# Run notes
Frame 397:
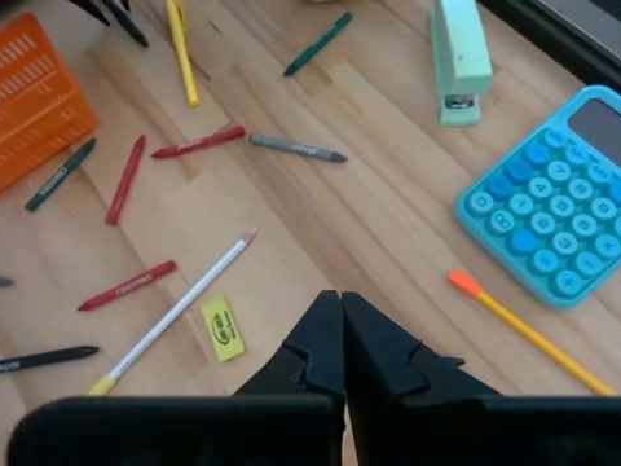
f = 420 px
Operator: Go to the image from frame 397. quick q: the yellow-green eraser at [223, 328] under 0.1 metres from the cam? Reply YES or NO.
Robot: NO.
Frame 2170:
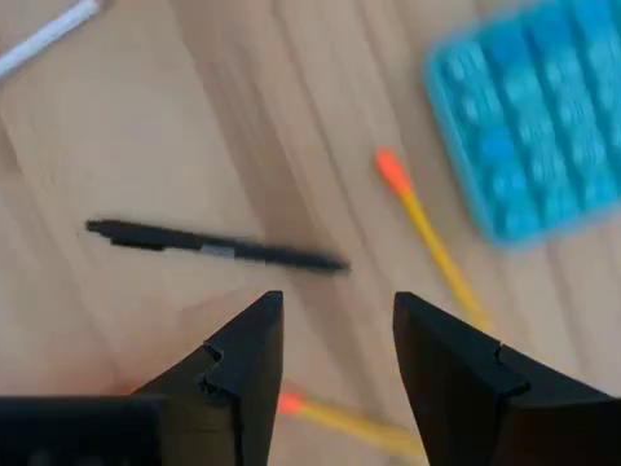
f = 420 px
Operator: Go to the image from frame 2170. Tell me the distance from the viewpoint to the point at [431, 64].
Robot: I'd estimate 0.204 metres.
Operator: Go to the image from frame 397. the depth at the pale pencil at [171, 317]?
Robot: It's roughly 0.328 metres from the lens.
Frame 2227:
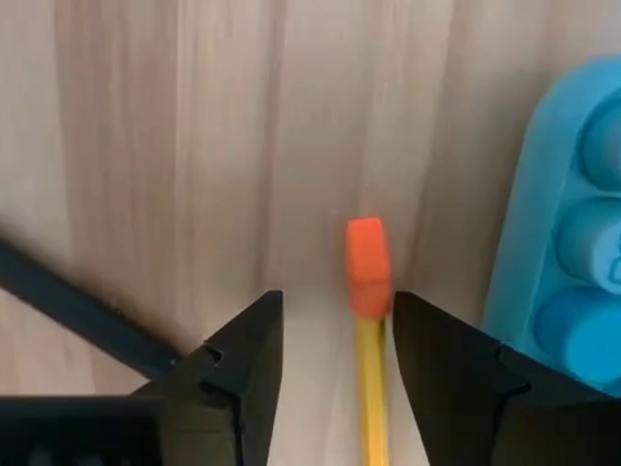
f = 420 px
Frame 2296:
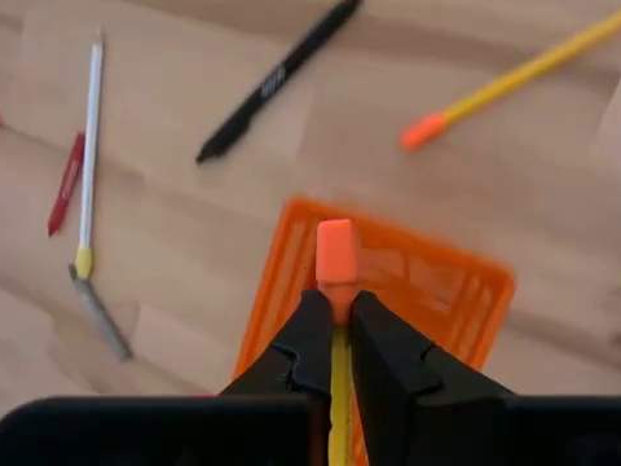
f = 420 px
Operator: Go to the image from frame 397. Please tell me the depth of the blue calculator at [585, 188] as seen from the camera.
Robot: Somewhere near 0.305 metres.
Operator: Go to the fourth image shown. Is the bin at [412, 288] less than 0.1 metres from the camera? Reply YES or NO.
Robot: NO.
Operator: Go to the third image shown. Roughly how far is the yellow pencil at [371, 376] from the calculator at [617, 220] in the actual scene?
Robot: Somewhere around 0.069 metres.
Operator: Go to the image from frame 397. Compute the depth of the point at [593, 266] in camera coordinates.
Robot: That's 0.288 metres.
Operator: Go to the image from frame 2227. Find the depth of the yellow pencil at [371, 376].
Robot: It's roughly 0.116 metres from the lens.
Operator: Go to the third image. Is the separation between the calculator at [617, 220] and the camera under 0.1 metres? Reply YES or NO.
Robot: YES.
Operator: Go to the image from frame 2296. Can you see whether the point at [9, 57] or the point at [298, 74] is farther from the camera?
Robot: Farther: the point at [9, 57]
